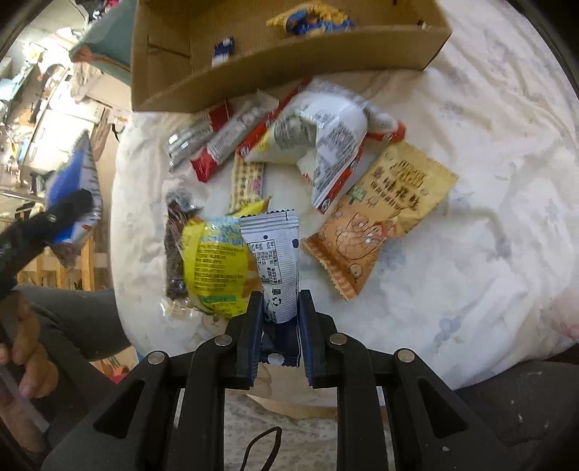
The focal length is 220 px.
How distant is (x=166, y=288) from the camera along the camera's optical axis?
0.702ft

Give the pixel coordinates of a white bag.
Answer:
(321, 141)

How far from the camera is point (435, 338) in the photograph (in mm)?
120

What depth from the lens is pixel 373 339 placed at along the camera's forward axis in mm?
139

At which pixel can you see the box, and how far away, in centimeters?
(289, 73), 16.1 centimeters

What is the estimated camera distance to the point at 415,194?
0.123m

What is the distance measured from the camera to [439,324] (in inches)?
4.73

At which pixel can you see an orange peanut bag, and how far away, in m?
(380, 221), 0.134 m

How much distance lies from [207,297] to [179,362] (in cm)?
6.6

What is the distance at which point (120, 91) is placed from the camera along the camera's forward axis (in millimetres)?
584

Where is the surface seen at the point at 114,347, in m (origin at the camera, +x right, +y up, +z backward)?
(-0.277, -0.178, -0.263)

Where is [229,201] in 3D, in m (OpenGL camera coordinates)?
(-0.047, 0.036, -0.198)

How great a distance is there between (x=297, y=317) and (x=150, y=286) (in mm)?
209

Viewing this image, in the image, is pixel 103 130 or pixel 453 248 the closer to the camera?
pixel 453 248

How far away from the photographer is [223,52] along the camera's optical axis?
184 mm

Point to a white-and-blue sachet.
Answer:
(275, 261)

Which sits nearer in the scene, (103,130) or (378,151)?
(378,151)

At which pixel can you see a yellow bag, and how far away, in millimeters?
(215, 264), 135 millimeters

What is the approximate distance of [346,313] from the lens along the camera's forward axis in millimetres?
149

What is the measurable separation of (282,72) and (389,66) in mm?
101

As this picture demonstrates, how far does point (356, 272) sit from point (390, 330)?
0.175 feet

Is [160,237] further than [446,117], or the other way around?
[160,237]
